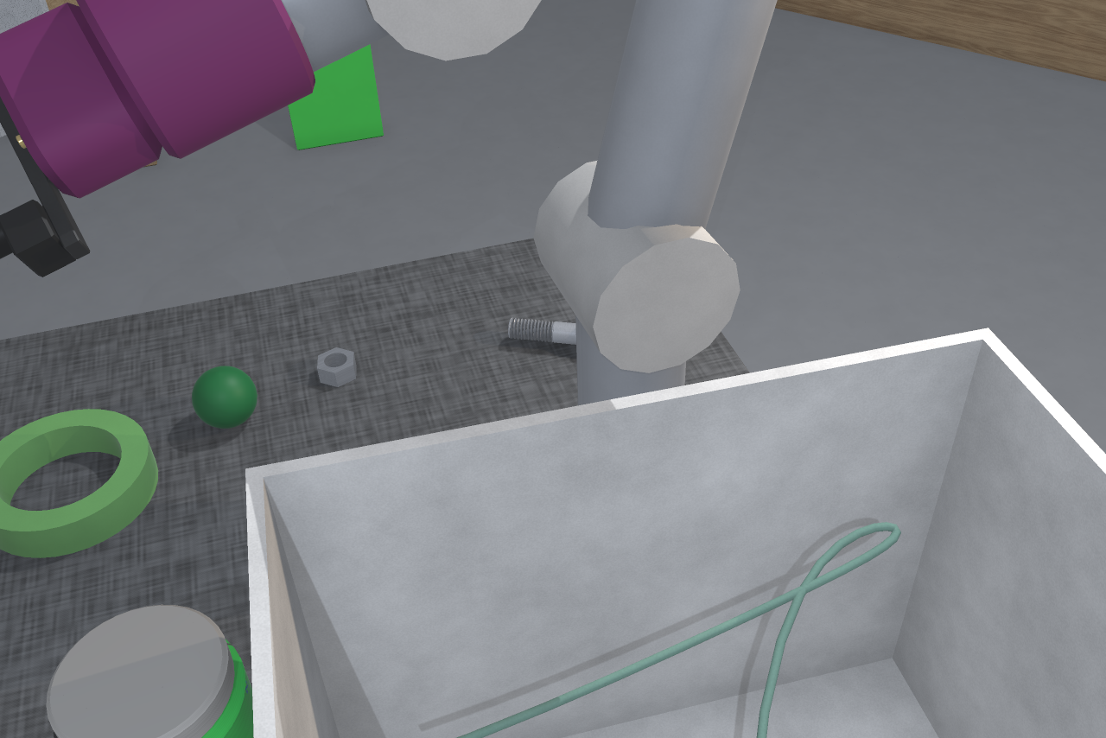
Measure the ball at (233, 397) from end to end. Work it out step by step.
Actual size ≈ 4.2 cm
Opposite edges: (192, 397), (257, 397)
Size in pixels = 257 − 192 = 65 px
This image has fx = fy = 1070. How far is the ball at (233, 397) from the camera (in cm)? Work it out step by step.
Distance from the camera = focal length × actual size ÷ size in pixels = 1070 × 4.2 ÷ 65 = 69.1 cm
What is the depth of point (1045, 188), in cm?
216.7
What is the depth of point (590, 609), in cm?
48.1
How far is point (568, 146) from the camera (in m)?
2.373
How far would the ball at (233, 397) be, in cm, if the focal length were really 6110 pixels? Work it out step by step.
Distance from the camera = focal length × actual size ÷ size in pixels = 6110 × 4.2 ÷ 65 = 394.8 cm
